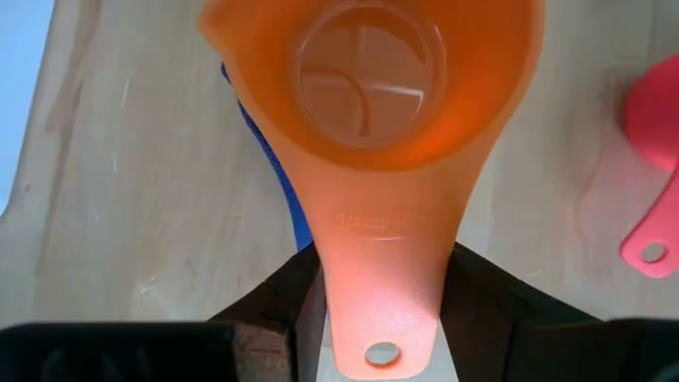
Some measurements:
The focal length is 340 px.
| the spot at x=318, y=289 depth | 82 millimeters |
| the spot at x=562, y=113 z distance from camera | 200 millimeters |
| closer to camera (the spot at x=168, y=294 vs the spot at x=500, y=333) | The spot at x=500, y=333 |
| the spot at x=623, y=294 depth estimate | 192 millimeters |
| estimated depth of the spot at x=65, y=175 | 174 millimeters |
